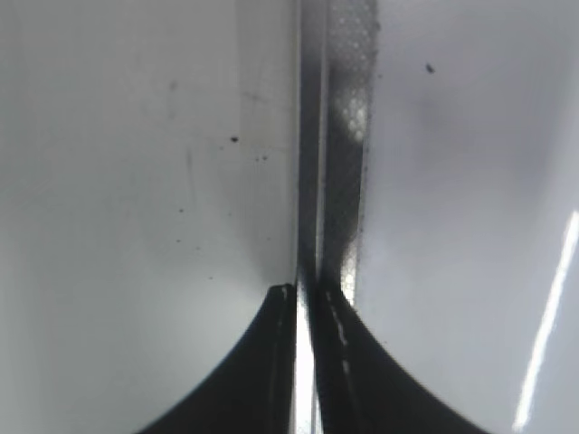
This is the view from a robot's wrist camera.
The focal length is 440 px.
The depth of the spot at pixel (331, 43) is ninety-eight millimetres.
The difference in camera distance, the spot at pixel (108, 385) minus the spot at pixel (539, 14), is forty-five millimetres.
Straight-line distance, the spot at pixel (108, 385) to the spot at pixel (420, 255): one hundred three millimetres.
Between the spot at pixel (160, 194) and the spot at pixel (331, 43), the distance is fifty-six millimetres.
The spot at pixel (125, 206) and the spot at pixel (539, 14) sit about one hundred six millimetres from each other.
